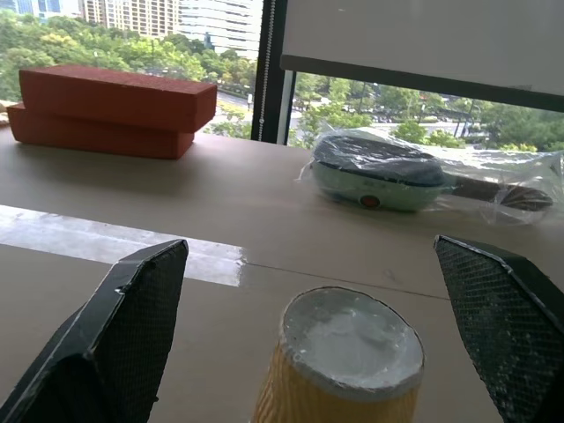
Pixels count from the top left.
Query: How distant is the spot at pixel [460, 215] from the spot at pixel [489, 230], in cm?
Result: Approx. 3.8 centimeters.
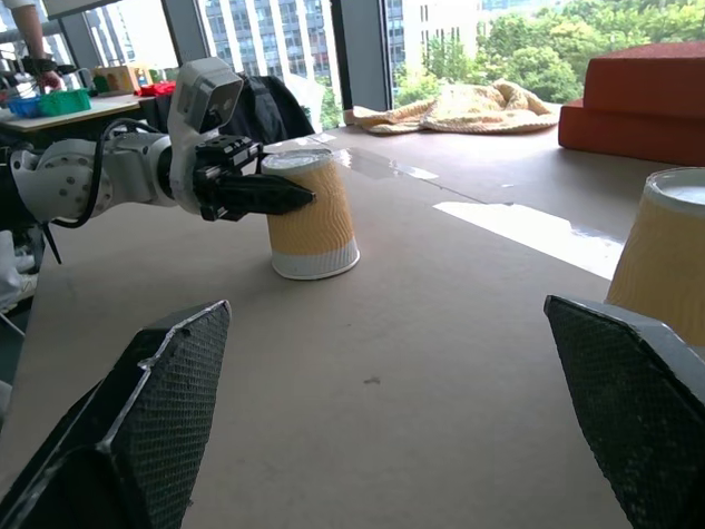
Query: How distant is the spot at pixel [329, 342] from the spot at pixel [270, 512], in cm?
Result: Approx. 10.9 centimeters.
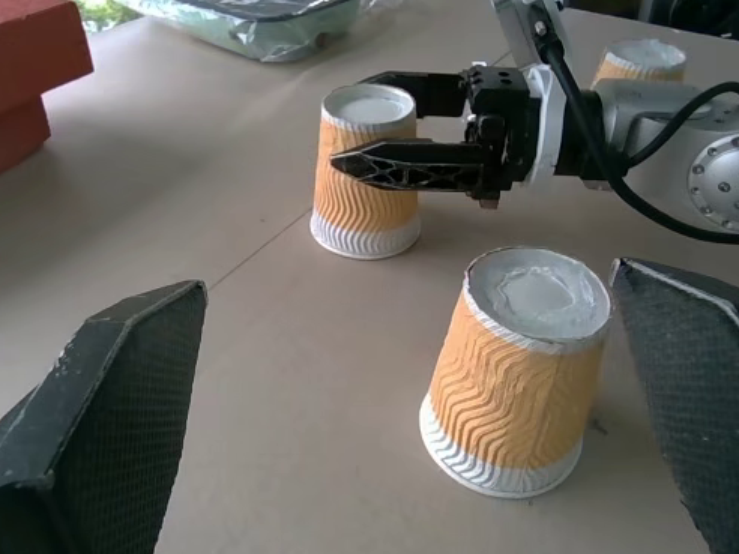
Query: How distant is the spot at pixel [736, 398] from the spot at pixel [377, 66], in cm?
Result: Approx. 53.9 centimeters.
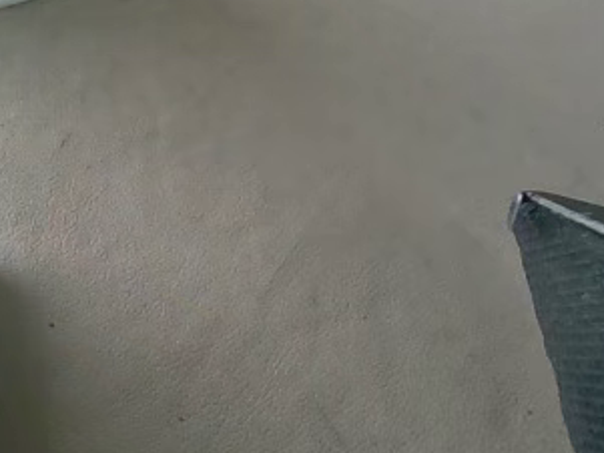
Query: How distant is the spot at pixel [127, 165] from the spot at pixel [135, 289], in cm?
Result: Approx. 2.2 centimeters.
